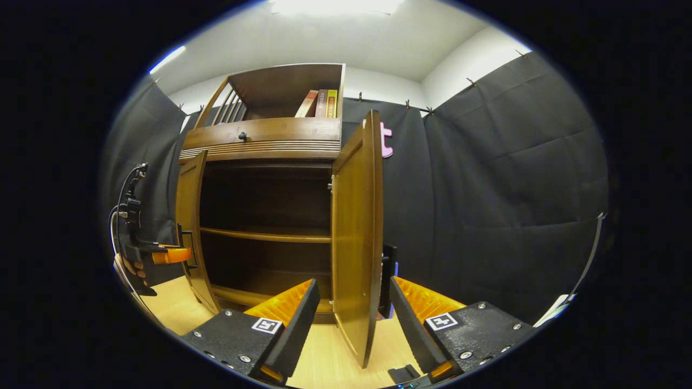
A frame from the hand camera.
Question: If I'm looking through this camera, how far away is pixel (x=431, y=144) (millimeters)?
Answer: 1104 mm.

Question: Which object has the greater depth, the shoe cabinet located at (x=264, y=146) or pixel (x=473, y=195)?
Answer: Pixel (x=473, y=195).

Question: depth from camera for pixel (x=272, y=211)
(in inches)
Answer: 32 in.

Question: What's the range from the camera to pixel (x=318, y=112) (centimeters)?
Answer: 63 cm.

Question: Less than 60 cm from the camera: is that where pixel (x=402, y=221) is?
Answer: No.

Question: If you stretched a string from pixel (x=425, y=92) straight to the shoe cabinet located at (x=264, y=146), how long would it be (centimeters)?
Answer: 240 cm.

